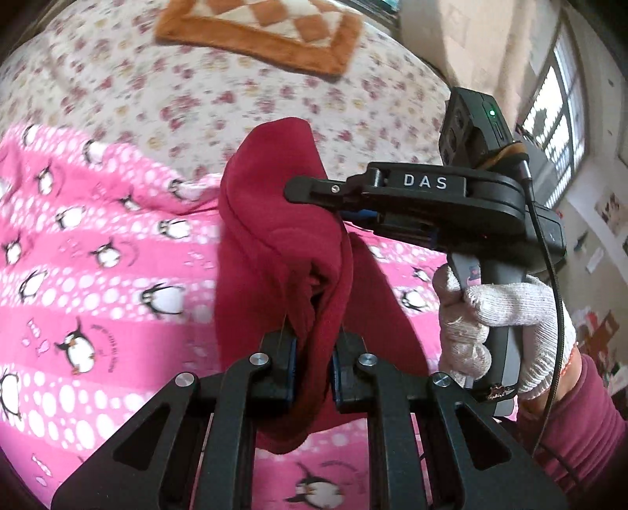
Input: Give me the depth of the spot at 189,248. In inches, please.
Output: 11.9 inches
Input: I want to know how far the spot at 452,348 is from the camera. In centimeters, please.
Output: 10.7 centimeters
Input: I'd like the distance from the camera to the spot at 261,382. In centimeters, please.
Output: 7.3 centimeters
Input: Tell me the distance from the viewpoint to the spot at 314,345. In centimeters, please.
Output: 9.0 centimeters
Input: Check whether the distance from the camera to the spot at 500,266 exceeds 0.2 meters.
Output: no
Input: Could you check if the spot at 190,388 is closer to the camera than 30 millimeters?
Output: no
